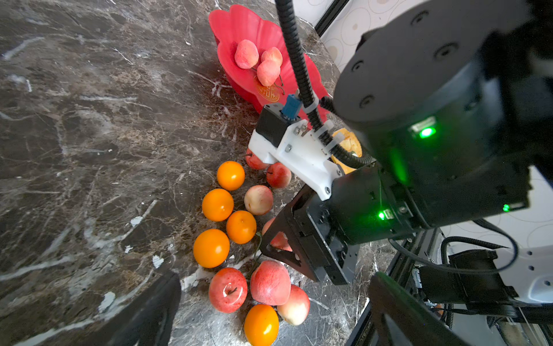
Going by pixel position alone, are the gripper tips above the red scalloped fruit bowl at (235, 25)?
no
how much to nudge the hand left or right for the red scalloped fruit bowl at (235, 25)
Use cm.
6.8 centimetres to the left
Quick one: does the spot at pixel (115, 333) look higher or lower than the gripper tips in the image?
lower
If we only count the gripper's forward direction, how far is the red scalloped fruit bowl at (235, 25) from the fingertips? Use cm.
35.3 centimetres
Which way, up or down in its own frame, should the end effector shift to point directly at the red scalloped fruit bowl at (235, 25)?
up
